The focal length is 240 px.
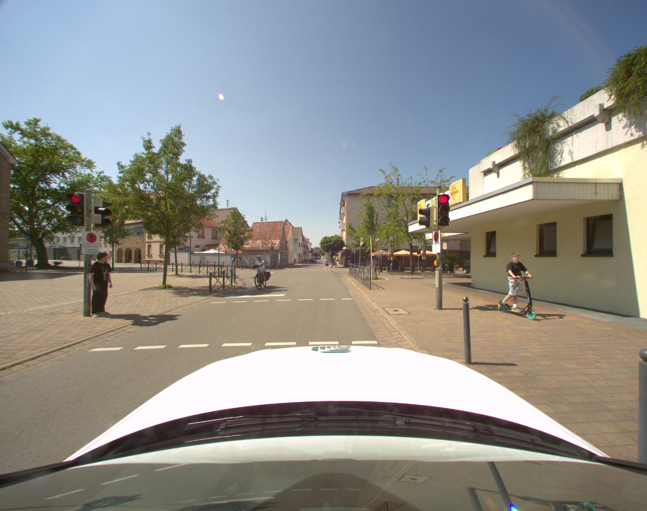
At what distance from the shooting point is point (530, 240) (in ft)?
25.8

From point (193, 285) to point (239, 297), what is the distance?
20.5 ft

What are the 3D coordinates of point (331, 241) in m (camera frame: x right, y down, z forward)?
(0.56, -2.00, 37.84)

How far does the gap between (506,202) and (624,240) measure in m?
2.47

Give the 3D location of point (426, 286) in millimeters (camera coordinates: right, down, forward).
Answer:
(4423, 1445, 10878)

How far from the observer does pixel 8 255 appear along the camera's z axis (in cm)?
2141

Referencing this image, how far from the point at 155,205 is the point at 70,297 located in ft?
15.7

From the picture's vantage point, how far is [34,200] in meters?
26.1

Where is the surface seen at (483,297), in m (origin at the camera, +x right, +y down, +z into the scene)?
(5.10, 1.40, 7.95)

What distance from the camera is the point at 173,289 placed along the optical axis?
38.6 ft

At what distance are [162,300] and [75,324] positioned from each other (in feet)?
10.4

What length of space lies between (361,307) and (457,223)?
19.6 feet

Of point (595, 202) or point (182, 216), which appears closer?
point (595, 202)

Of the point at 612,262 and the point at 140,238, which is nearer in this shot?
the point at 612,262

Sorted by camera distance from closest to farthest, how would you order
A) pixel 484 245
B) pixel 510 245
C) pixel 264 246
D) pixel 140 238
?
pixel 510 245, pixel 484 245, pixel 264 246, pixel 140 238

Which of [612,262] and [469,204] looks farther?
[469,204]

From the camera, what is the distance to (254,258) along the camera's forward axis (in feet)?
112

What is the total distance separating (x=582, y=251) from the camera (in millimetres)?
6304

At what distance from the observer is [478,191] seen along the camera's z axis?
33.7 feet

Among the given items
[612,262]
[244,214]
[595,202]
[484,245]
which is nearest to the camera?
[612,262]

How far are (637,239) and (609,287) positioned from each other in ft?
3.97

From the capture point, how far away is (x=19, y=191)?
84.7 ft

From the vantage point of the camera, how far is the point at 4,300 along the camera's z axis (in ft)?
27.5
